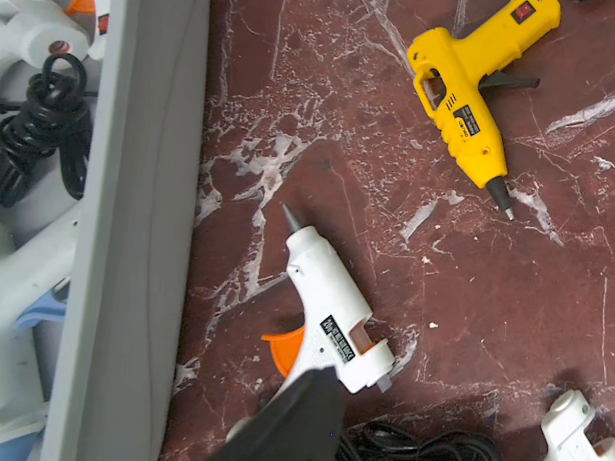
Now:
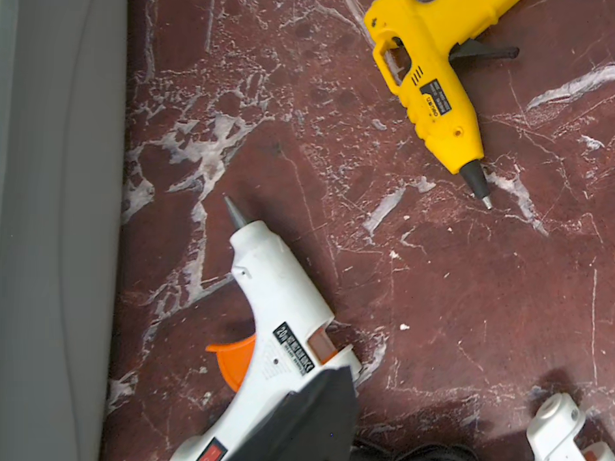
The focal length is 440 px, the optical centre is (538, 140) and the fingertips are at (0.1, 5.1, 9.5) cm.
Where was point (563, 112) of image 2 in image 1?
[578, 135]
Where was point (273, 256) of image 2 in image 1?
[322, 257]
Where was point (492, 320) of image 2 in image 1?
[512, 322]
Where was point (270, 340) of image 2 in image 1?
[317, 331]
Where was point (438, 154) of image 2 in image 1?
[467, 171]
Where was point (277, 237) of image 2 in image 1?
[325, 241]
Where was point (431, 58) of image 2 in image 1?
[463, 87]
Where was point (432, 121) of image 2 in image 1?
[463, 142]
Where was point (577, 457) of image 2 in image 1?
[587, 447]
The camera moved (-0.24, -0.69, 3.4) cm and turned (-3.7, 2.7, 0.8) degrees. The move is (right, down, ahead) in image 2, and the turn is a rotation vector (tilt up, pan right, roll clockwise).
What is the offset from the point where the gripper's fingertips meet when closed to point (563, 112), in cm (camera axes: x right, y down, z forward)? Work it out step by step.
In image 1: (578, 135)
Lens distortion: small
Corrected for the turn = (578, 135) rotated by (3.7, -2.7, -0.8) degrees = (557, 106)
Shift in x = 557 - 563 = -6 px, too small to triangulate
Depth ≈ 27.8 cm
Right of the camera = (x - centre x) · depth / focal length = (563 - 538) · 27.8 / 440 = 1.6 cm
Down from the camera = (y - centre y) · depth / focal length = (112 - 140) · 27.8 / 440 = -1.8 cm
From the fingertips = (right, down, depth) - fingertips = (1.6, -1.8, 27.8) - (0.1, 5.1, 9.5) = (1.5, -6.9, 18.3) cm
Between the fingers? no
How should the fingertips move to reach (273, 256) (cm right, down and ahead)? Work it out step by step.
In image 1: (322, 257)
Lens distortion: small
Corrected for the turn = (322, 257) rotated by (3.7, -2.7, -0.8) degrees = (301, 233)
Shift in x = 301 - 273 = 28 px
Pixels from centre = 301 - 538 = -237 px
Depth = (focal length · move right - pixels from centre · move ahead) / shift = (440 · (-0.24) - (-237) · 3.4) / 28 = (-105.6 - (-805.8)) / 28 = 700.2 / 28 = 25.0 cm
Right of the camera ≈ -15.1 cm
Down from the camera ≈ 6.1 cm
From the fingertips = (right, down, depth) - fingertips = (-15.1, 6.1, 25.0) - (0.1, 5.1, 9.5) = (-15.2, 1.0, 15.5) cm
Between the fingers? no
